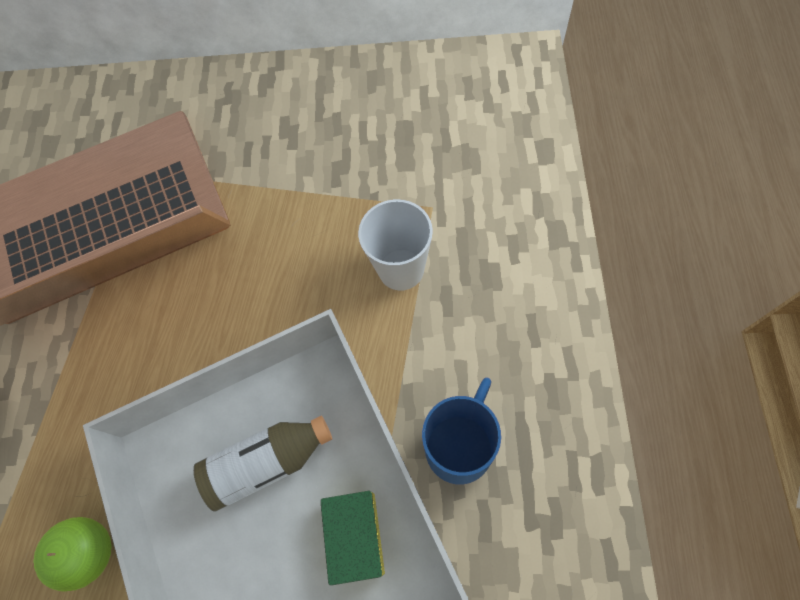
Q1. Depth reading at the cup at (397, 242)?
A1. 0.767 m

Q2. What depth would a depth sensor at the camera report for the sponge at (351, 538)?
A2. 0.618 m

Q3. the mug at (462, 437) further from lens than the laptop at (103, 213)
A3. no

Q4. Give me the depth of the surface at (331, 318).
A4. 0.675 m

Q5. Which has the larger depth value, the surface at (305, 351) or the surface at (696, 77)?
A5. the surface at (696, 77)

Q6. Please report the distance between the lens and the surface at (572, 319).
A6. 0.734 m

